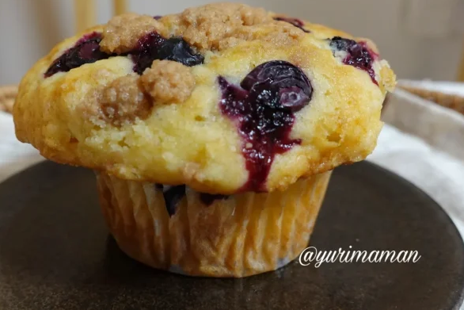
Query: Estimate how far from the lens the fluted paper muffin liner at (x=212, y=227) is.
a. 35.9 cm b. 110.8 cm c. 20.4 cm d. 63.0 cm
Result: c
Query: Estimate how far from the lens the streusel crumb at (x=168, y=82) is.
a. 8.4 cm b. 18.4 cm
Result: b
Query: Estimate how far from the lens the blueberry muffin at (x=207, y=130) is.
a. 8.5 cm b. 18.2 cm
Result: b
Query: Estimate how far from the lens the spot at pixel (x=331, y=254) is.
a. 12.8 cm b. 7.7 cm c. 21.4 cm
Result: c
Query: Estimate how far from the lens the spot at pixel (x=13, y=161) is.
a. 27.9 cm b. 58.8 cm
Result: a
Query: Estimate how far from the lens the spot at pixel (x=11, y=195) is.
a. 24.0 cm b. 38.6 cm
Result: a
